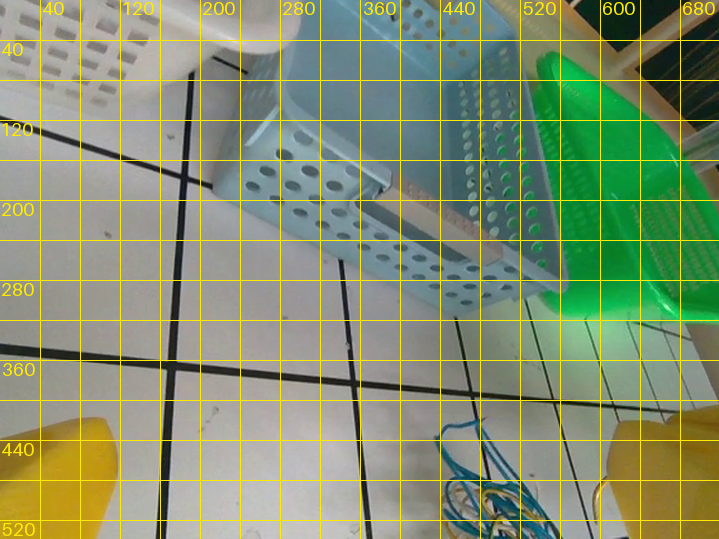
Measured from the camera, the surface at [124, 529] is 17.8 cm away.
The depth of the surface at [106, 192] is 22.7 cm.
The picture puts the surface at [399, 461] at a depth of 27.0 cm.
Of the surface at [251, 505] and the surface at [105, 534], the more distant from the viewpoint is the surface at [251, 505].
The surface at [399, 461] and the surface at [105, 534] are 14.7 cm apart.
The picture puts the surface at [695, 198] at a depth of 64.0 cm.
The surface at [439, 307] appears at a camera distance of 34.1 cm.
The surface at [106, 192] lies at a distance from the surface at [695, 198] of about 68.8 cm.
